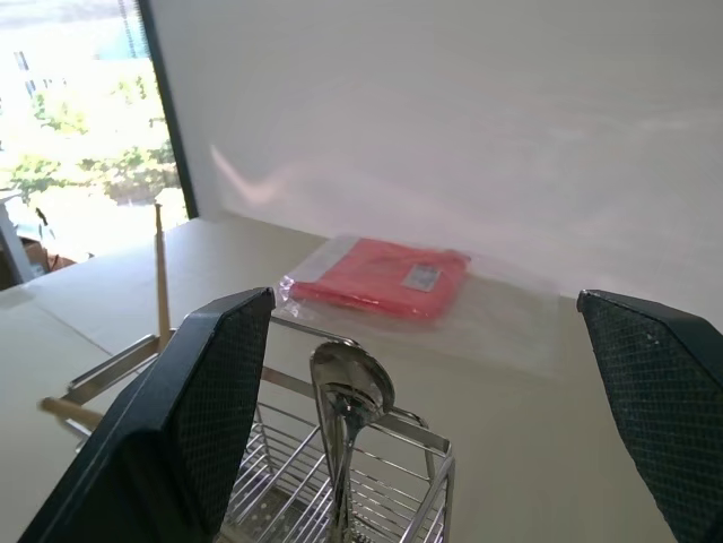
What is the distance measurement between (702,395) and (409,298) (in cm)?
50.8

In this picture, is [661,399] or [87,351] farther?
[87,351]

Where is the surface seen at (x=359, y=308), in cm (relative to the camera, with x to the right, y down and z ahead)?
(0.5, 4.6, 58.2)

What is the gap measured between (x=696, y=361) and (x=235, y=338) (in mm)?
74

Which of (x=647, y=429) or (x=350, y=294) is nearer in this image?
(x=647, y=429)

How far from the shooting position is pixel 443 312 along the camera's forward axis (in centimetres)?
55.4

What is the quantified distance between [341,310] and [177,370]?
1.691ft

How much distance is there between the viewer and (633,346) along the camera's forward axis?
0.082 m

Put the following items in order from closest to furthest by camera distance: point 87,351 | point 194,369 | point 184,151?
point 194,369, point 87,351, point 184,151

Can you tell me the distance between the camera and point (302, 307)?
59.3 cm

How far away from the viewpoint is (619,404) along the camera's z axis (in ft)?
0.278

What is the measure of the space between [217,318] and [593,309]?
7.8cm

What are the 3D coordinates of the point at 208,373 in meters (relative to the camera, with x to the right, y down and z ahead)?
(-0.023, 0.015, 0.068)

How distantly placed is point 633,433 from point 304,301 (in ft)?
1.761

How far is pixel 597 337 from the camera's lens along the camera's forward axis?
0.311ft

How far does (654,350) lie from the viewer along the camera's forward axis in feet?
0.248

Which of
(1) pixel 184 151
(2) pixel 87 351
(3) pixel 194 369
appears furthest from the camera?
(1) pixel 184 151

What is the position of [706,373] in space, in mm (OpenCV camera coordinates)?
(51, 15, 64)

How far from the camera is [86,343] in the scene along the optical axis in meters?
0.575

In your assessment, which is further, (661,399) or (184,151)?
(184,151)

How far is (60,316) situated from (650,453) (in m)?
0.738

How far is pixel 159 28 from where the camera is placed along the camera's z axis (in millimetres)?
943

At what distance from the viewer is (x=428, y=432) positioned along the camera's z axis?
0.699 ft
